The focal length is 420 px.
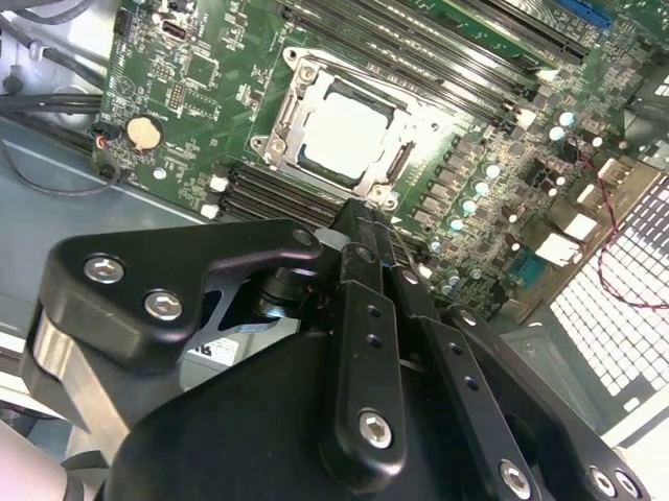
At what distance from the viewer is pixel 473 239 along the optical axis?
0.29 m

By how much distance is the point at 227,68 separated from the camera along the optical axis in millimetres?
239

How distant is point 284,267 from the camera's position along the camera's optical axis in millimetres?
103

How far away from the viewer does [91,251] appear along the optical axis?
0.07m

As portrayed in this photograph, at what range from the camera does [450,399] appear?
0.252 feet

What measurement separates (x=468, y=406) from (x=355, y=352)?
22 mm

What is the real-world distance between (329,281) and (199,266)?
1.52 inches

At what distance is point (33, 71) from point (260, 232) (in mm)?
255

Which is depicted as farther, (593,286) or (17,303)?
(17,303)

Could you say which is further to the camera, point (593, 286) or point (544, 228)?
point (544, 228)

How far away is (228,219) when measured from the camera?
283 mm

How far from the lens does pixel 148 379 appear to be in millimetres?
68

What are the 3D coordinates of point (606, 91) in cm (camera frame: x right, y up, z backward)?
(15.9, 9.2, -23.8)

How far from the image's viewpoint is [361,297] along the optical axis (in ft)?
0.31

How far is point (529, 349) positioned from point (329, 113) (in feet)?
0.60

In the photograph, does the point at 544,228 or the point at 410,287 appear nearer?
the point at 410,287

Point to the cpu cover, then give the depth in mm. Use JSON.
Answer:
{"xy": [284, 104], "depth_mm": 243}

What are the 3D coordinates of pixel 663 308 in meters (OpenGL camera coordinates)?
(0.146, -0.026, -0.181)
